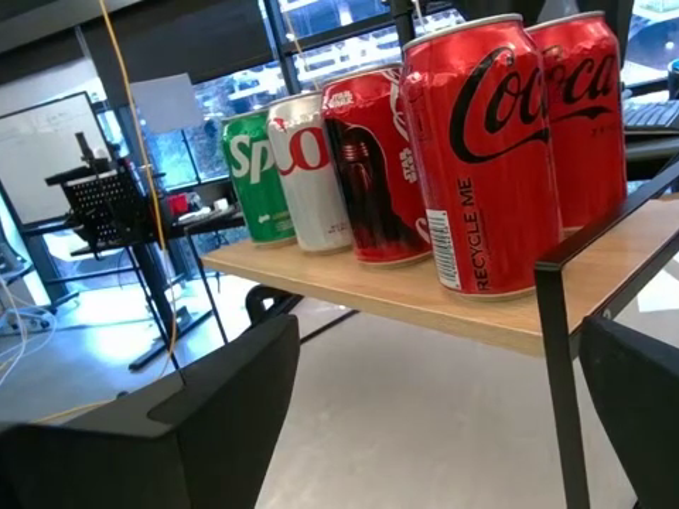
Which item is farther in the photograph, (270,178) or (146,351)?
(146,351)

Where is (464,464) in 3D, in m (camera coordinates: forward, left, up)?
(0.316, -0.089, -0.150)

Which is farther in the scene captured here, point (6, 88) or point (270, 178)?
point (6, 88)

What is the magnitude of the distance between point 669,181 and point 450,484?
232 mm

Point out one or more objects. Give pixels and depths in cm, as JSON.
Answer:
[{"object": "pale can", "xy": [309, 170], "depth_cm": 34.3}]

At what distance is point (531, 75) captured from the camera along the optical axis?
0.180 meters

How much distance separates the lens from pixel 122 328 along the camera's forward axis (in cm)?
343.9

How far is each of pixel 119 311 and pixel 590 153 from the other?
4041mm

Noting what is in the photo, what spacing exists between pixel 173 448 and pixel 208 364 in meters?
0.020

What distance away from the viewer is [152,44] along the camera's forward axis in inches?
131.01

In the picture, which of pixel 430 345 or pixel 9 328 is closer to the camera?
pixel 430 345

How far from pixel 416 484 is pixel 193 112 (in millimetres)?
3146

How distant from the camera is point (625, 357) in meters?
0.080

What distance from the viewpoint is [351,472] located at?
1.120 ft

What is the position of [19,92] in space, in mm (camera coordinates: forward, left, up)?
(3671, 2394, 1217)

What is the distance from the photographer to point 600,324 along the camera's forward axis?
0.091 m

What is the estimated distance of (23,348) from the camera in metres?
3.587

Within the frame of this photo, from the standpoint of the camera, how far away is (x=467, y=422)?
0.356 meters
